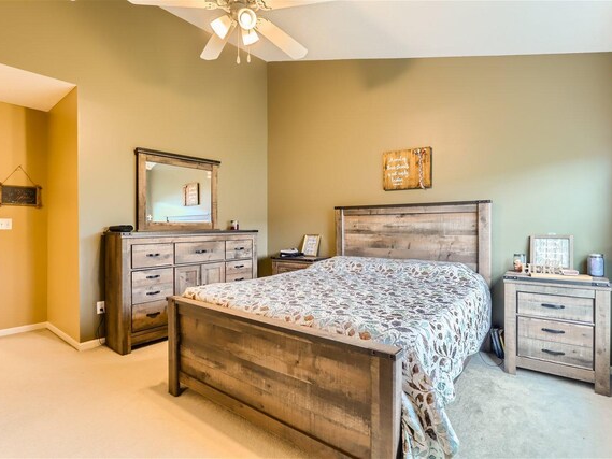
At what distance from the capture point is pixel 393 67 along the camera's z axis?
3.88 m

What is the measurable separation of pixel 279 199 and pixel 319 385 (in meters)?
3.56

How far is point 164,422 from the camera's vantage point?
2.00 meters

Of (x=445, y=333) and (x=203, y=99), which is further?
(x=203, y=99)

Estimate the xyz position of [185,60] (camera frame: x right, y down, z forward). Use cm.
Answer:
(-144, -201, 398)

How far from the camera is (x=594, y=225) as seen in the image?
2885 mm

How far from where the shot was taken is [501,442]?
185cm

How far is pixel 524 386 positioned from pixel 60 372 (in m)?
3.59

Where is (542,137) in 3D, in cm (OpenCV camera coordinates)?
(214, -84, 310)

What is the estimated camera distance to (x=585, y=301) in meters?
2.47

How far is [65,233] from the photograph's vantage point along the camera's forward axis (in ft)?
11.3

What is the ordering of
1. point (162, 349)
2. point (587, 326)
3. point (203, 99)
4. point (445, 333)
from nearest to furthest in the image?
point (445, 333) → point (587, 326) → point (162, 349) → point (203, 99)

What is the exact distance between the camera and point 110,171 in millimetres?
3356

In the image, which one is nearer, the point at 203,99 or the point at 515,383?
the point at 515,383

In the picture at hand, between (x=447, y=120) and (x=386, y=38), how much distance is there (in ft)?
3.52

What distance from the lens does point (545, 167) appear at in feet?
10.1

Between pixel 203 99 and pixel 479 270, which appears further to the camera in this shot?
pixel 203 99

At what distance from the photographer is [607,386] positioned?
93.3 inches

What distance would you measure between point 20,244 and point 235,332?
3.31 meters

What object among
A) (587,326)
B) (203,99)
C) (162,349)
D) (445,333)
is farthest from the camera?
(203,99)

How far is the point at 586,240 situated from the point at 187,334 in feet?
10.8

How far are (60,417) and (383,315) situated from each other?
6.81 feet

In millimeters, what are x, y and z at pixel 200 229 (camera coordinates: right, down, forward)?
(-1316, 1, 4160)
